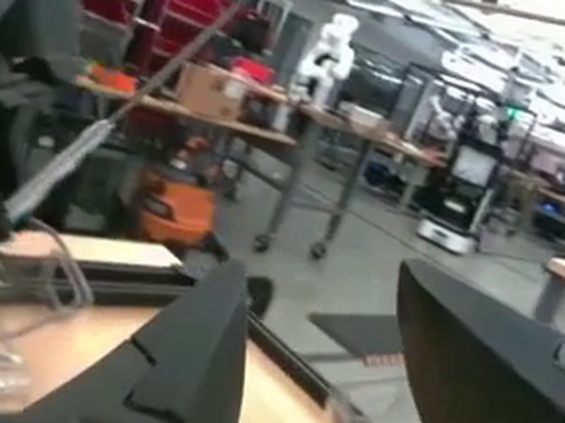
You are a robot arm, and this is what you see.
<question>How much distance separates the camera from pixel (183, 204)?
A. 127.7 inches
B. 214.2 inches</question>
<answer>A</answer>
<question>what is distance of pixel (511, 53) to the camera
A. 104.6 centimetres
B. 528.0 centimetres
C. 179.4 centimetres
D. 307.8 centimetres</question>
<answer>B</answer>
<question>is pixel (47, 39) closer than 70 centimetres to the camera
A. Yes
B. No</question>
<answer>A</answer>
